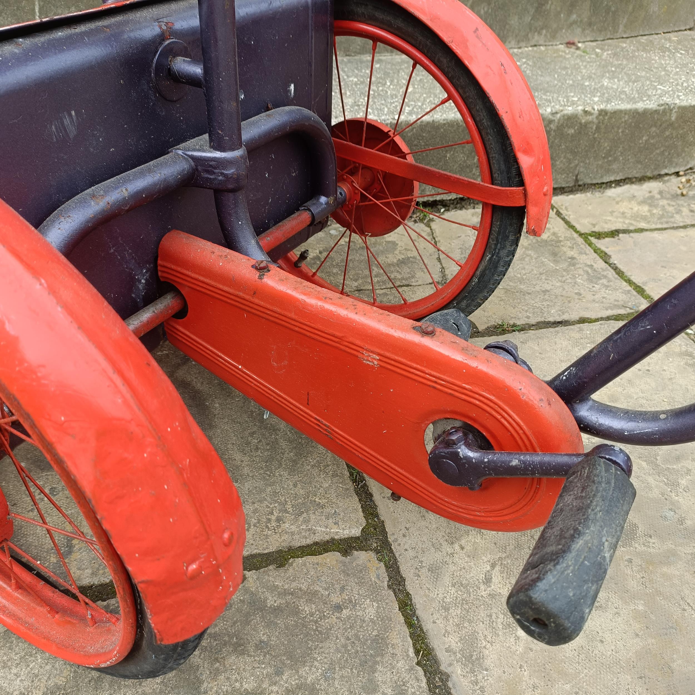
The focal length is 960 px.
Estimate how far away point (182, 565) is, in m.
0.482
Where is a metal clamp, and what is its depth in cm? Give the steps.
Pixel: (215, 165)
Endpoints: (174, 147), (246, 179)
Size in the image = sqrt((246 - 174)^2 + (179 - 147)^2) = 79 px
Real size: about 5.1 cm
Distance = focal length * real size / size in the image = 960 * 5.1 / 79 = 62.0 cm
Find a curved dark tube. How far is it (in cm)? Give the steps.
Pixel: (183, 175)
Endpoints: (39, 227), (331, 144)
Size in the image = sqrt((331 - 39)^2 + (227 - 144)^2) = 304 px
Real size: about 19.3 cm
Distance = focal length * real size / size in the image = 960 * 19.3 / 304 = 60.9 cm
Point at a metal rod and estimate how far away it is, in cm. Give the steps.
Pixel: (488, 463)
Endpoints: (429, 459), (632, 462)
Size in the image = sqrt((632 - 429)^2 + (462 - 459)^2) = 203 px
Real size: about 12.1 cm
Distance = focal length * real size / size in the image = 960 * 12.1 / 203 = 57.2 cm
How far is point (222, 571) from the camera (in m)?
0.494
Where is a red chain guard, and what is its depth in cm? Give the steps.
Pixel: (364, 380)
Endpoints: (159, 272), (562, 481)
Size in the image = sqrt((562 - 159)^2 + (481 - 272)^2) = 454 px
Real size: about 29.0 cm
Distance = focal length * real size / size in the image = 960 * 29.0 / 454 = 61.3 cm
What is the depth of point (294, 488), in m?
0.742
